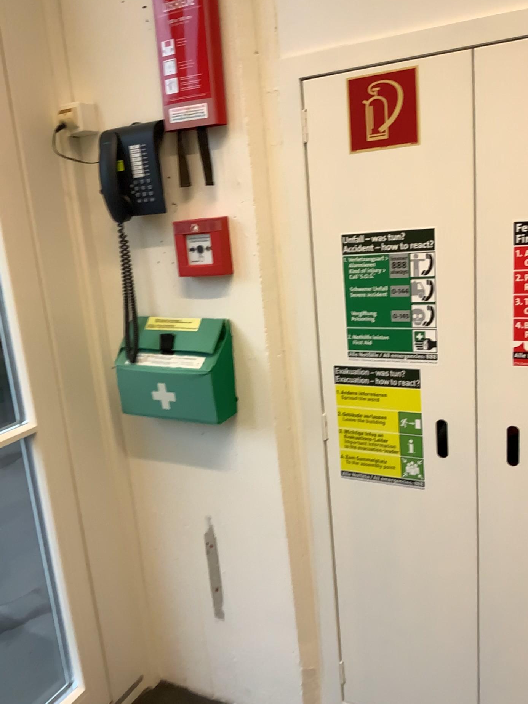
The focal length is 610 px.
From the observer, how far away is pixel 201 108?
135 centimetres

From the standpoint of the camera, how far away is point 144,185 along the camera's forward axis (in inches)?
56.5

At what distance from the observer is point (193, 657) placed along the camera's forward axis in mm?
1850

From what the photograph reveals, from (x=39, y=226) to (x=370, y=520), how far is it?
1.08 meters

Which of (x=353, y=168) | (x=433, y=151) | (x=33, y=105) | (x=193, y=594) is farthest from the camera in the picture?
(x=193, y=594)

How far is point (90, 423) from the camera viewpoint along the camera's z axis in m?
1.68

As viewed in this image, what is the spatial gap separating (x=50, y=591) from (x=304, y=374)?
93cm

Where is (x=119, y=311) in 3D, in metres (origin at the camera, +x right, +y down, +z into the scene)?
(-0.39, -0.11, 1.63)

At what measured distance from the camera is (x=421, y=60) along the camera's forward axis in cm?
117

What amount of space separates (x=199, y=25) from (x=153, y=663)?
1793mm

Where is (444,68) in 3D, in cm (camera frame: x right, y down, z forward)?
(35, -54, 116)

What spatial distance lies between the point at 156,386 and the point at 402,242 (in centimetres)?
67

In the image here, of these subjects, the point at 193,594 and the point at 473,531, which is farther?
the point at 193,594

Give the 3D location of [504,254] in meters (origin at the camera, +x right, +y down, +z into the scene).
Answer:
(0.47, -0.19, 1.20)

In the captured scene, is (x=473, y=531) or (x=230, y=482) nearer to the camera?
(x=473, y=531)

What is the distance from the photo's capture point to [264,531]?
1.60 meters

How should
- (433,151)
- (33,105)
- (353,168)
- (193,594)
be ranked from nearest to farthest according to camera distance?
(433,151) → (353,168) → (33,105) → (193,594)

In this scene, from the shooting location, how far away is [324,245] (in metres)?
1.36

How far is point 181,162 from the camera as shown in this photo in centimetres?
143

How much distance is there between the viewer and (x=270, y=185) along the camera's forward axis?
1.37 metres

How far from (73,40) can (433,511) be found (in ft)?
4.72

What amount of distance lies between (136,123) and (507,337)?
0.98 metres

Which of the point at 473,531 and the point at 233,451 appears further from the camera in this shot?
the point at 233,451
